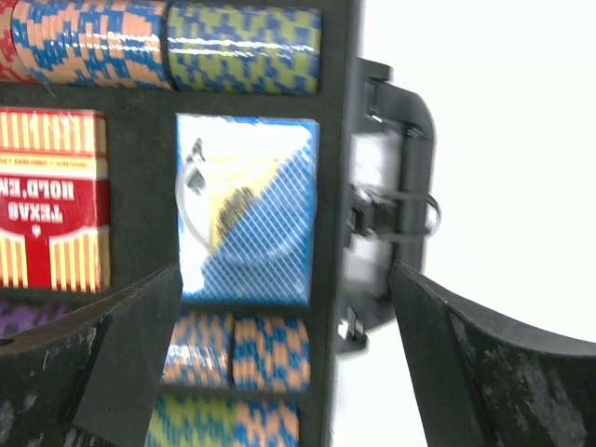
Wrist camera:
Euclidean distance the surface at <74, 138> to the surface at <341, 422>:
250 millimetres
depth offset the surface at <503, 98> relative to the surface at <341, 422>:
-39 millimetres
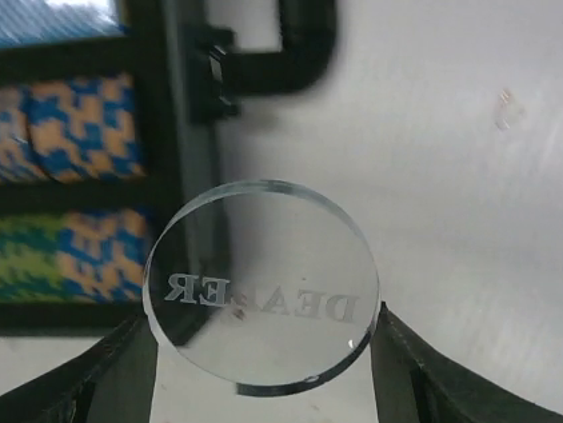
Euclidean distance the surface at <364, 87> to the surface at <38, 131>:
136 millimetres
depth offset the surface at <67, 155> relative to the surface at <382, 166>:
-44 millimetres
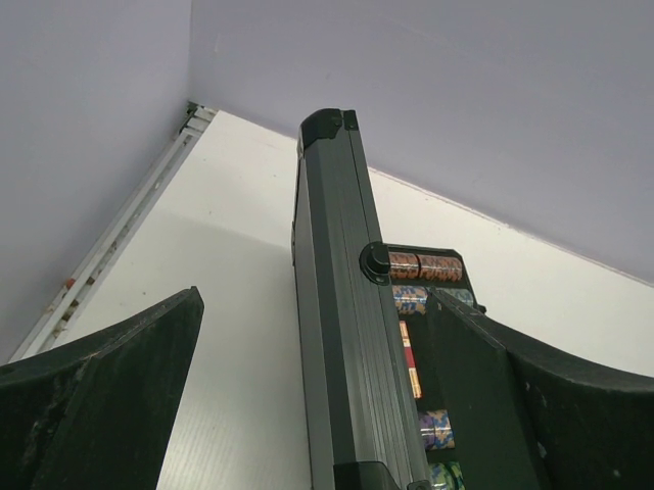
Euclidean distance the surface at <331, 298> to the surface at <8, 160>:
300 millimetres
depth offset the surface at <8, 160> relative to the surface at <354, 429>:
124 millimetres
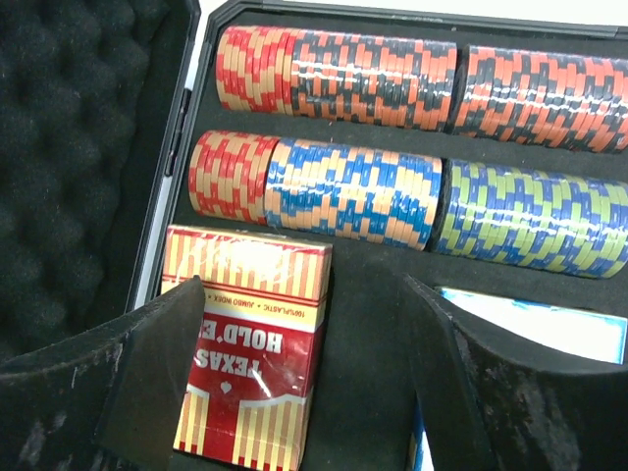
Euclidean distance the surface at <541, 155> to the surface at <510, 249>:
45 millimetres
